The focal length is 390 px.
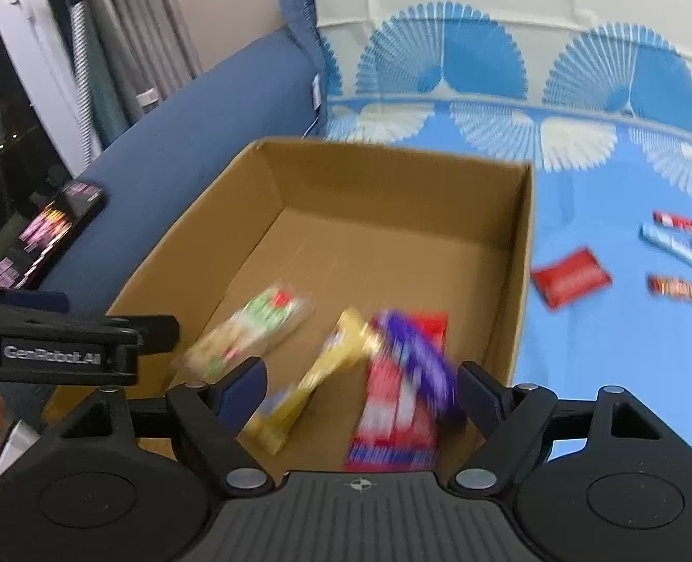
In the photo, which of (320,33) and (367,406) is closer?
(367,406)

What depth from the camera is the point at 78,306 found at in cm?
27.0

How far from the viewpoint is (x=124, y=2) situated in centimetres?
59.3

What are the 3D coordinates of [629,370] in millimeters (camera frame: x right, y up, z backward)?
(249, -81, -272)

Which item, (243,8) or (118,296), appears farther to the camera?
(243,8)

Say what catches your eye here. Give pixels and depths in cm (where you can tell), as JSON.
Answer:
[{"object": "yellow bar", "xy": [314, 384], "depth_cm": 28.4}, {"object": "lit phone", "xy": [53, 233], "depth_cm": 28.0}, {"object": "purple wrapper", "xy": [418, 352], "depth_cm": 27.7}, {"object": "fan-patterned sheet", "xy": [522, 55], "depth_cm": 45.4}, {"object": "red packet", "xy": [569, 277], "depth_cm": 34.0}, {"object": "open cardboard box", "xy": [520, 248]}]

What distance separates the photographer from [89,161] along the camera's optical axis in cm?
62.9

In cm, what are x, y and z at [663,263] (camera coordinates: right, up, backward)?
(34.7, 1.8, -32.3)

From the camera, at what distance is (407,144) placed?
55.0 centimetres

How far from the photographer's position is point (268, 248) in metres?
0.412

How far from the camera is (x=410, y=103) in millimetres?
569

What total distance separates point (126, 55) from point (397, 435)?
0.834 meters

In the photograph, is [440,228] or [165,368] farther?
[440,228]

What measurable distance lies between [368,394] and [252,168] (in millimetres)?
251

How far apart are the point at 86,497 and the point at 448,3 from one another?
616 millimetres

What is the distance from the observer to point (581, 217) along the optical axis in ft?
1.276

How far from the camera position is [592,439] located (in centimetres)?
6.1
